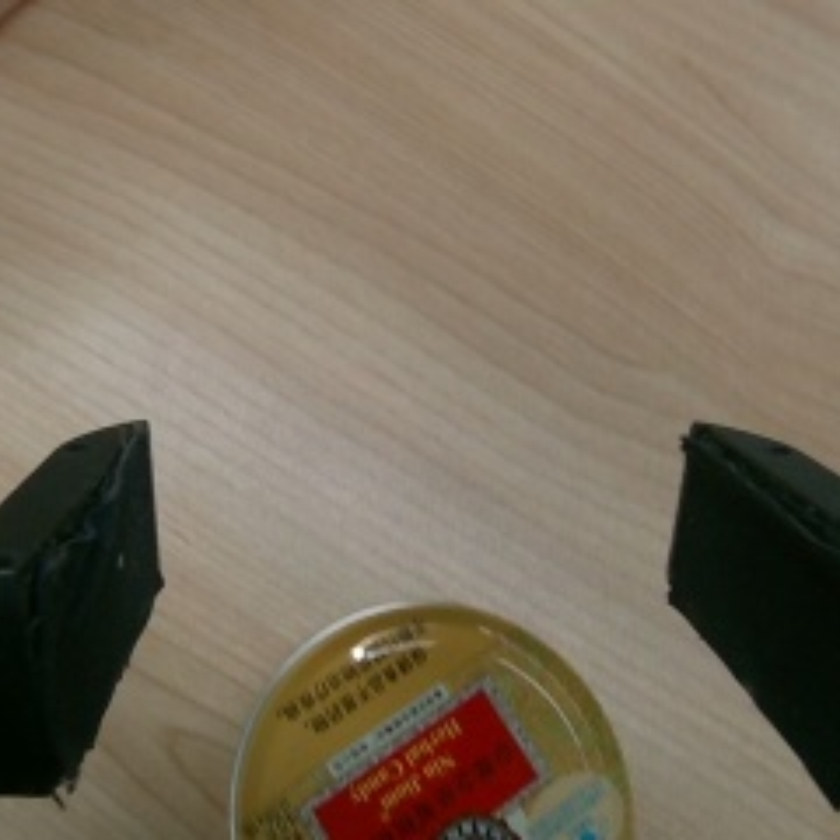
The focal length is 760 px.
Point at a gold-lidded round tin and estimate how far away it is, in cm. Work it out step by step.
Pixel: (432, 726)
Edges: (253, 721), (607, 721)
Apparent size = 607 − 253 = 354 px
Actual size ≈ 6.3 cm
Distance = focal length × actual size ÷ apparent size = 760 × 6.3 ÷ 354 = 13.5 cm
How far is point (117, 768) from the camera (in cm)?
14.9
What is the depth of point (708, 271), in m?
0.200
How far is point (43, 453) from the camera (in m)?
0.166
